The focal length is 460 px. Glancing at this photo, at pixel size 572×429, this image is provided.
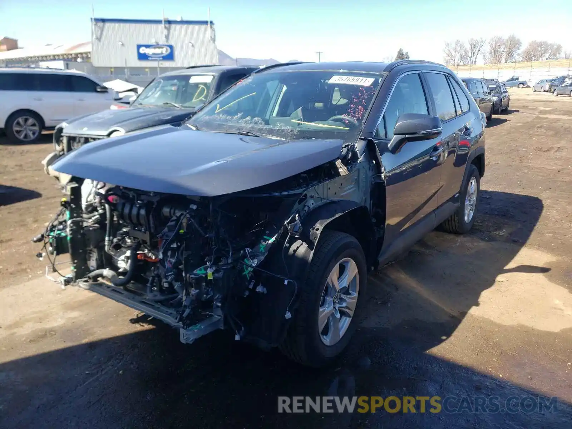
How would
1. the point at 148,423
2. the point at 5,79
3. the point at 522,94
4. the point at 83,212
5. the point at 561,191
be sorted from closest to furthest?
the point at 148,423
the point at 83,212
the point at 561,191
the point at 5,79
the point at 522,94

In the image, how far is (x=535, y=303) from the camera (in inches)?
168

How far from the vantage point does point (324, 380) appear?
123 inches

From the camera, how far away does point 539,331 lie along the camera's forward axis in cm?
380

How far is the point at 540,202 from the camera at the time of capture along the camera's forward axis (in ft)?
25.0

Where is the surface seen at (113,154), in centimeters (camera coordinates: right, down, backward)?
(-115, -40, -309)

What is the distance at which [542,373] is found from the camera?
3.24 metres

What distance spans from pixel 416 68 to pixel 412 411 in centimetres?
313

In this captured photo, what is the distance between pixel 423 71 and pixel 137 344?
3.66 metres

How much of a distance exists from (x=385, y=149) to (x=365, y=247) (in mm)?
787

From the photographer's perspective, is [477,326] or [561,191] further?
[561,191]

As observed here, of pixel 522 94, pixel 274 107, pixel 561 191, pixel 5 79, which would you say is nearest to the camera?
pixel 274 107

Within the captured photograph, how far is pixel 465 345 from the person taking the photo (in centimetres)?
356

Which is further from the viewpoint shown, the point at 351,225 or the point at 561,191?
the point at 561,191

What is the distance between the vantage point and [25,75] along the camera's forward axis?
12.8m

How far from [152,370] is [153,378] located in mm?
81

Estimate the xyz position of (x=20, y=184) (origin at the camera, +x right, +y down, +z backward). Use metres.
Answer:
(-4.73, -0.54, -8.28)

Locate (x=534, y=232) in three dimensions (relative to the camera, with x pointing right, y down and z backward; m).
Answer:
(3.31, 0.24, -6.18)

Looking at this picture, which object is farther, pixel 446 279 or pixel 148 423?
pixel 446 279

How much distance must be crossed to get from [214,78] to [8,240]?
4.42 m

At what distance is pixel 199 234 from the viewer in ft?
8.95

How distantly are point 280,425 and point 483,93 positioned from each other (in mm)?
19882

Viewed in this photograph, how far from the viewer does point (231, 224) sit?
2889 millimetres
